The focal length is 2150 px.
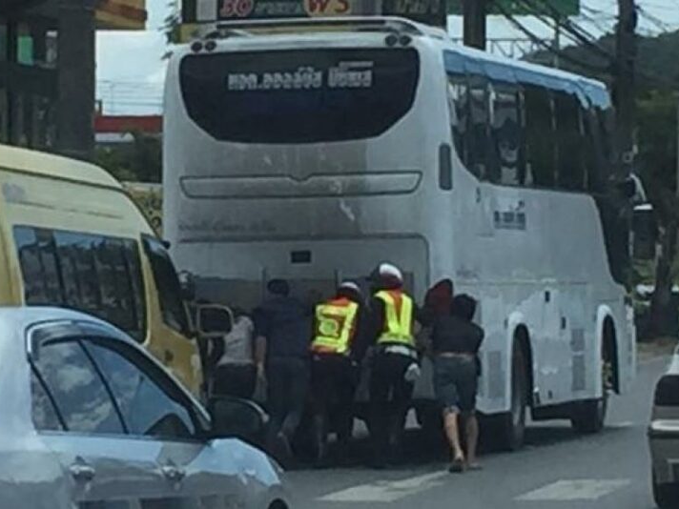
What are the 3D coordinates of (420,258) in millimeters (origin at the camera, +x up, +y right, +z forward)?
(-39, 727, 19402)

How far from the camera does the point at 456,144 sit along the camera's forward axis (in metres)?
19.9

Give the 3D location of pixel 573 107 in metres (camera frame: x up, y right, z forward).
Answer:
(1.63, 2.58, 23.74)

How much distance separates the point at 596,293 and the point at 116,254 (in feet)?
36.2

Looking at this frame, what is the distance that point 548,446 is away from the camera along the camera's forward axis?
875 inches

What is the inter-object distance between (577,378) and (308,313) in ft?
16.2

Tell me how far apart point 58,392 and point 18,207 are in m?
5.29

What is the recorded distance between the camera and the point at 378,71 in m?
19.6

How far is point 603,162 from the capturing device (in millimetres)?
24514

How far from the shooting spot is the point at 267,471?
9.56 metres

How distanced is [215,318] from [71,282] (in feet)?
16.4

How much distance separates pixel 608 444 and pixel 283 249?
4.50 meters

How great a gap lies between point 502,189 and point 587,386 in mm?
3311

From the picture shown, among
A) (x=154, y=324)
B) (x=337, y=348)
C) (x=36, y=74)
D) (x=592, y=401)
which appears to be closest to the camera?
(x=154, y=324)

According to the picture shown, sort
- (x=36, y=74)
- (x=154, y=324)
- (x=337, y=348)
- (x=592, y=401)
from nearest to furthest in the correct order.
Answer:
1. (x=154, y=324)
2. (x=337, y=348)
3. (x=592, y=401)
4. (x=36, y=74)

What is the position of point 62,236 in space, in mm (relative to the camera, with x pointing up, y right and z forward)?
(108, -1703, 13237)

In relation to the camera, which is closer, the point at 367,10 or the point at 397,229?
the point at 397,229

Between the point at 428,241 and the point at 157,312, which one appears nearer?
the point at 157,312

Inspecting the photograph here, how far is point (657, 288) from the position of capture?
47.6 metres

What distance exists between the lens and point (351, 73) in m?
19.7

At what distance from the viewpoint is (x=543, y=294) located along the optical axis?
2243cm

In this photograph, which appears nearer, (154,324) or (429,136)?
(154,324)

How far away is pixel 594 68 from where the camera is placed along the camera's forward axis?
4391cm
